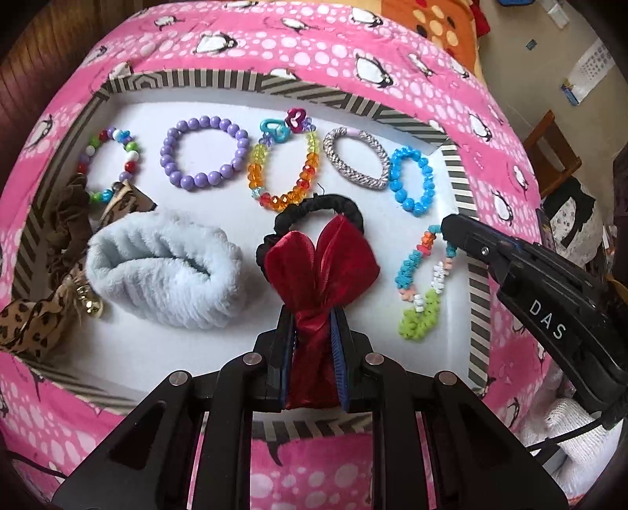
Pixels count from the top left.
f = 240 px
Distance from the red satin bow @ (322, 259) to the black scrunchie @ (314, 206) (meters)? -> approx. 0.048 meters
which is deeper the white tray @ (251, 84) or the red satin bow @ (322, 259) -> the white tray
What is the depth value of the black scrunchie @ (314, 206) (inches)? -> approx. 6.0 inches
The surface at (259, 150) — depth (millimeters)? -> approx. 157 millimeters
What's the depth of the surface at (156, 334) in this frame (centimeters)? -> approx. 11.5 centimeters
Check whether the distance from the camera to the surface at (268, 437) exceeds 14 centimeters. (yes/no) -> no
